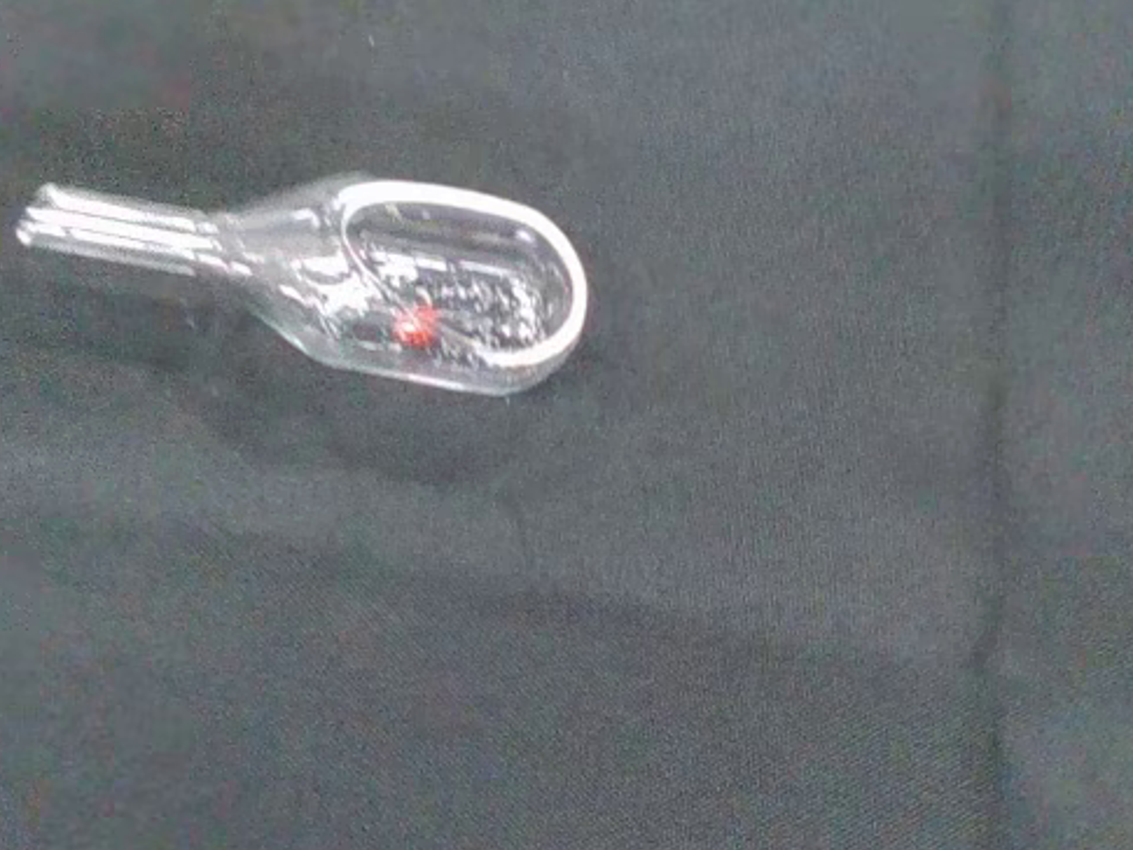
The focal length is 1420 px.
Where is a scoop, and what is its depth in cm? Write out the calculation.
Location: (416, 283)
Opposite edges: (26, 205), (587, 315)
Span in pixels = √((587 − 26)² + (315 − 205)²) = 572 px
Actual span ≈ 10.8 cm
Distance = focal length × actual span ÷ span in pixels = 1420 × 10.8 ÷ 572 = 26.8 cm
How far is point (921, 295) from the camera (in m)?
0.294
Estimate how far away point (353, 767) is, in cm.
23.9
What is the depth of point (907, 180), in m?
0.308
